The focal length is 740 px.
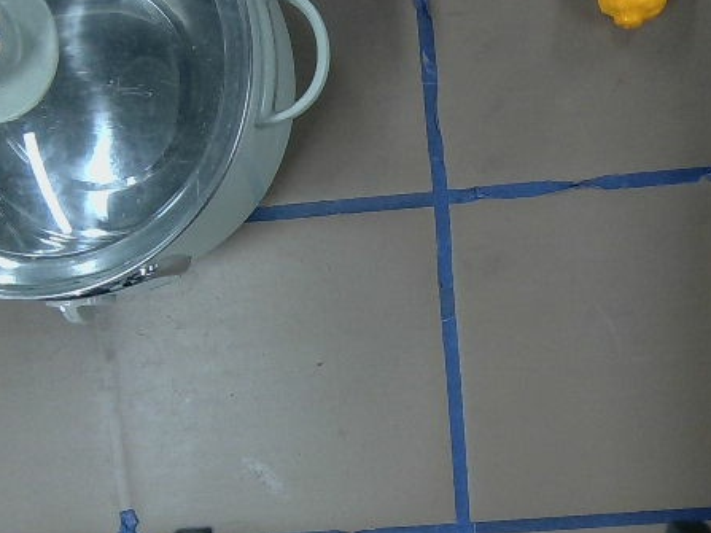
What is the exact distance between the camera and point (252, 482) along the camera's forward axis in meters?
0.535

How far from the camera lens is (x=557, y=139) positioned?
1.597ft

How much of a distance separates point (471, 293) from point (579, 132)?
13.0cm

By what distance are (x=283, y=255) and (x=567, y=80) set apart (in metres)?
0.224

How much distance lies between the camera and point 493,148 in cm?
49.1

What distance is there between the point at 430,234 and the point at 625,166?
138 mm

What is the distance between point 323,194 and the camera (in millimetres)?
505

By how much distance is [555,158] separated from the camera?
488mm

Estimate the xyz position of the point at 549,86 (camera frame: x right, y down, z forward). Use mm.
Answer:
(129, -119, 483)

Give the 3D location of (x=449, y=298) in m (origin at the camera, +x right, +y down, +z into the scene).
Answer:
(0.065, 0.022, 0.506)

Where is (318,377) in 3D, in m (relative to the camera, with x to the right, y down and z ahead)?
(-0.026, 0.079, 0.521)

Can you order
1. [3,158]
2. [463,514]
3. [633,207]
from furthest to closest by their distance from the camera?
[463,514]
[633,207]
[3,158]

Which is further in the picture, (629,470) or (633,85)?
(629,470)

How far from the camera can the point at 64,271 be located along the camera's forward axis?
1.300ft

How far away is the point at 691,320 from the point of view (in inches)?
19.44

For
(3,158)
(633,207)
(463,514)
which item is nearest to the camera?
(3,158)

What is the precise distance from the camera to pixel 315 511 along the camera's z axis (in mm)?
533

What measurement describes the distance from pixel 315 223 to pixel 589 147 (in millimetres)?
191

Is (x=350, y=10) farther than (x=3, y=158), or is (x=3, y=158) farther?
(x=350, y=10)

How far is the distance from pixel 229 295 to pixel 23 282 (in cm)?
15.2

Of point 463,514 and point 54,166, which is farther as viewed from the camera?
point 463,514

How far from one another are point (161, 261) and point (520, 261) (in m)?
0.238

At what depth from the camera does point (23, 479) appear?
0.550 meters
